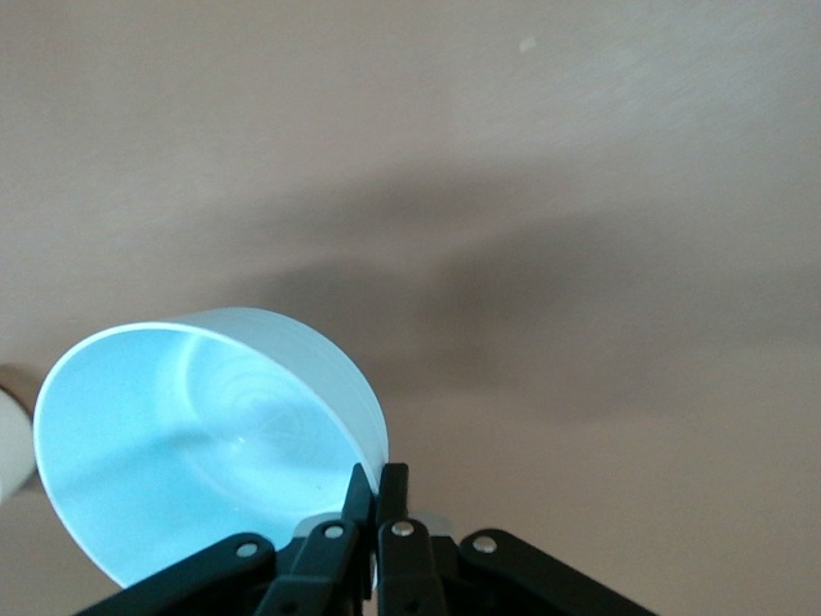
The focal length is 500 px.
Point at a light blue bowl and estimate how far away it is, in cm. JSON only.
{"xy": [193, 430], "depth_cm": 19.1}
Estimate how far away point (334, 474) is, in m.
0.187
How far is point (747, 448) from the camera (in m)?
0.273
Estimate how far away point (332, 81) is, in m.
0.269
